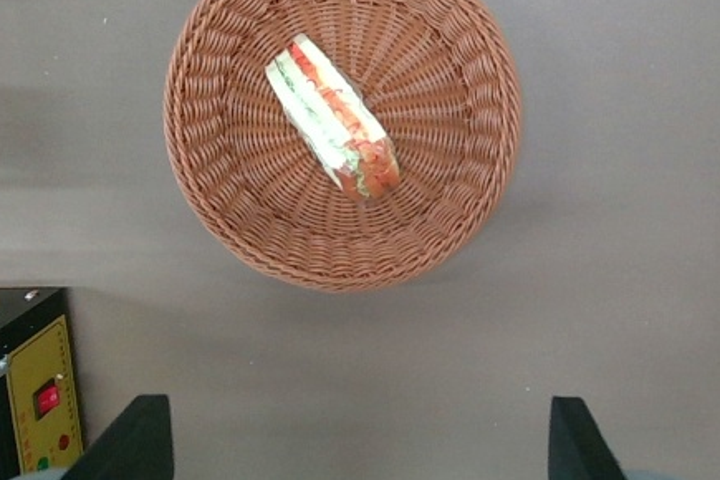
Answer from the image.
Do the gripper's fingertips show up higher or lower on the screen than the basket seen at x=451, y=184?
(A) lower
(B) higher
A
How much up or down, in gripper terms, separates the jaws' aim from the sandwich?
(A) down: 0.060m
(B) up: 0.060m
B
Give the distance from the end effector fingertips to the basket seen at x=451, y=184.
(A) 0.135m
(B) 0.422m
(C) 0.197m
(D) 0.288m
B
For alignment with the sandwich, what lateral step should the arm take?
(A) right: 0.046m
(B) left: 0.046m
B
